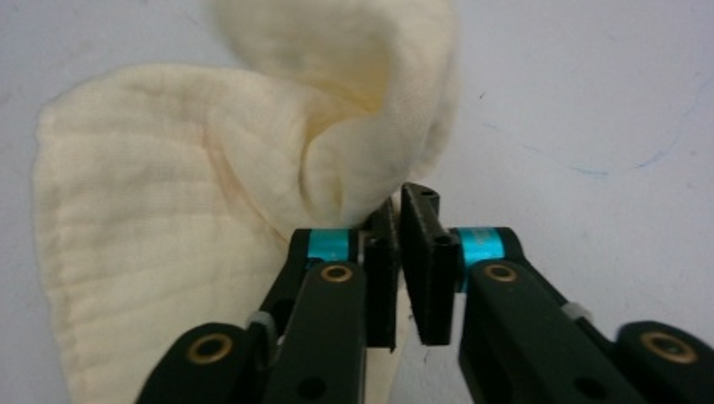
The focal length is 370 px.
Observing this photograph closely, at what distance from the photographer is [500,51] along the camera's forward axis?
0.599 ft

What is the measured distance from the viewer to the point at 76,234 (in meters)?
0.147

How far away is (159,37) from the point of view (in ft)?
0.709

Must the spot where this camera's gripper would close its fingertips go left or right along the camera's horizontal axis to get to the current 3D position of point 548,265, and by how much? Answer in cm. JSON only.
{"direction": "right", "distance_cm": 6.1}

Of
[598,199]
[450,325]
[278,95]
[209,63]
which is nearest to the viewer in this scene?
[450,325]

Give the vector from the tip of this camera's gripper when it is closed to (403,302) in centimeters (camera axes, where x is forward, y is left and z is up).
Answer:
(0.1, -0.6, -2.5)

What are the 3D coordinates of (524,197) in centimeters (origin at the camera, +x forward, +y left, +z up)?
(14.5, -6.7, 0.1)

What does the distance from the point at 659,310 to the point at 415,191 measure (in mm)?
96

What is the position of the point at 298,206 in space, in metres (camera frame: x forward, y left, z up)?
(0.138, 0.022, -0.002)

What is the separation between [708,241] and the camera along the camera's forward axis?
0.130 m

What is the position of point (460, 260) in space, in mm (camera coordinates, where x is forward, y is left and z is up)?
(79, -22, -13)

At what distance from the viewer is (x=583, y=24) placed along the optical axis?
0.609ft

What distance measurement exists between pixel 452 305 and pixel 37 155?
200mm

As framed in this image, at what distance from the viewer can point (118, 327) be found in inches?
4.75

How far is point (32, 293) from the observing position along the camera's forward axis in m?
0.144

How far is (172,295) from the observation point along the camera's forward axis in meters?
0.127

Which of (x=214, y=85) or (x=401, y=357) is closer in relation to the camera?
(x=401, y=357)

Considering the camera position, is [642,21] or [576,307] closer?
[576,307]

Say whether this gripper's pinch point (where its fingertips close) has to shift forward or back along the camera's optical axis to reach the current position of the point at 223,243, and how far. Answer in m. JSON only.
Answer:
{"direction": "forward", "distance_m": 0.028}

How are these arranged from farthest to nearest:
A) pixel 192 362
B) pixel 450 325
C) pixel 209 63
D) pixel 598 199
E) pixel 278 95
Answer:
pixel 209 63 > pixel 278 95 > pixel 598 199 > pixel 450 325 > pixel 192 362

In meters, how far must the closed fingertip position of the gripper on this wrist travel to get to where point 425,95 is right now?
0.050

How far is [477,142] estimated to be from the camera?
0.160 m

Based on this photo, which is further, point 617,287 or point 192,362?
point 617,287

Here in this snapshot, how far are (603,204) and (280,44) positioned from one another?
0.538 feet

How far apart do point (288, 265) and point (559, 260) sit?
104 mm

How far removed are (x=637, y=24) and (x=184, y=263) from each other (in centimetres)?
23.7

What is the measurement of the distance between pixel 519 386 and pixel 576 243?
0.103 metres
